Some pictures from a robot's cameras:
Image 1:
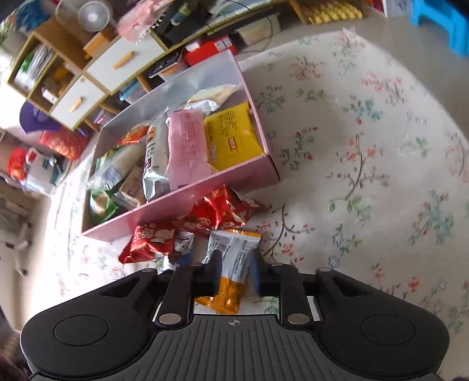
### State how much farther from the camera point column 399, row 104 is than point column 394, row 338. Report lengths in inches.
4.8

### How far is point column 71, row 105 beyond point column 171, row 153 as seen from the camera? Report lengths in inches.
26.0

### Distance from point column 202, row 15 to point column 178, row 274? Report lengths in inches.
38.9

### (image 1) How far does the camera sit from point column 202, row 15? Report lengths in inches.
25.7

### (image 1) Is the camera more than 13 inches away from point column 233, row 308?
no

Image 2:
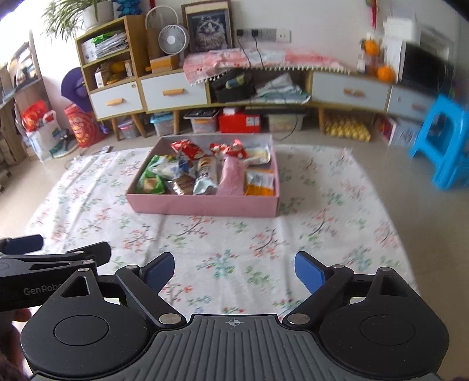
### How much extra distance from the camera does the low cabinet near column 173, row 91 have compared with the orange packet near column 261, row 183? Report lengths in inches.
26.2

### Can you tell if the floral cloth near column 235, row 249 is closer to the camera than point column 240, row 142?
yes

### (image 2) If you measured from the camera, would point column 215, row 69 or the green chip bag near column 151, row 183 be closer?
green chip bag near column 151, row 183

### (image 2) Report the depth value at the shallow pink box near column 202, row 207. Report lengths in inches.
13.0

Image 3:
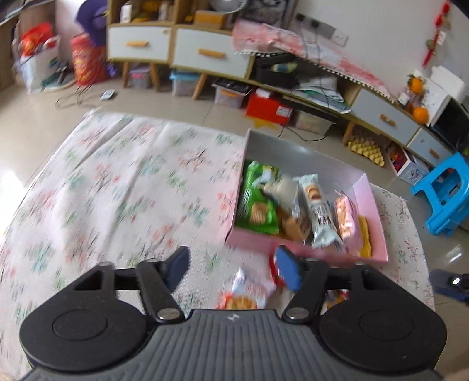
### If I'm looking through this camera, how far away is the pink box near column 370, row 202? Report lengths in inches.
13.2

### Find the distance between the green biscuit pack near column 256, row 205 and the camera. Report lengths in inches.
10.3

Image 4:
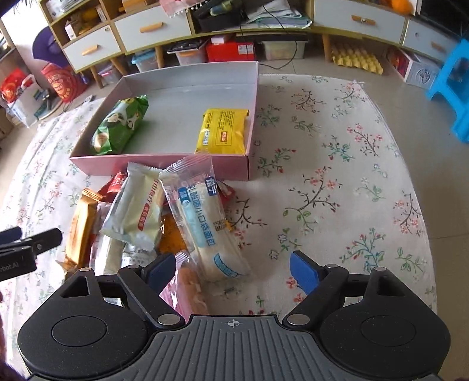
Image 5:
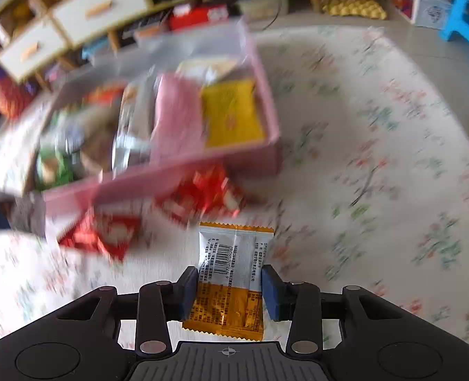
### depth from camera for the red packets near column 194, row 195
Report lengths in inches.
6.7

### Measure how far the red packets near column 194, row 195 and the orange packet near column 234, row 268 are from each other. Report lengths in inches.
2.7

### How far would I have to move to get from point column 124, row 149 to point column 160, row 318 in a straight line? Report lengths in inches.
6.1

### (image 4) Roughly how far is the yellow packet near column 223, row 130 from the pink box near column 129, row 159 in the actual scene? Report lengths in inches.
4.4

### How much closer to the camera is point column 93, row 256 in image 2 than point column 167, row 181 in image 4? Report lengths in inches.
1.9

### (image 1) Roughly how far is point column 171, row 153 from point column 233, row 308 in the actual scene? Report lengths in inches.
5.4

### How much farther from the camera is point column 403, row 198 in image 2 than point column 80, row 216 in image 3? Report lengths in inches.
20.8

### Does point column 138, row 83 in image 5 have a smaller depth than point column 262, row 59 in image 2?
yes

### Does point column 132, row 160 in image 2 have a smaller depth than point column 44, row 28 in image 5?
yes

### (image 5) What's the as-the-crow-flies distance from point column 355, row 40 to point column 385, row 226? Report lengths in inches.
9.7

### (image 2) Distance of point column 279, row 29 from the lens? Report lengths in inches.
37.1

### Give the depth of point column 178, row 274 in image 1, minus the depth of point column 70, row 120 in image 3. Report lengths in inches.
-27.6

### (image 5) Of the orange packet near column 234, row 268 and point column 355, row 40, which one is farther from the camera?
point column 355, row 40

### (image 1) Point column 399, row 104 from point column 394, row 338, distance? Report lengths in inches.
8.7

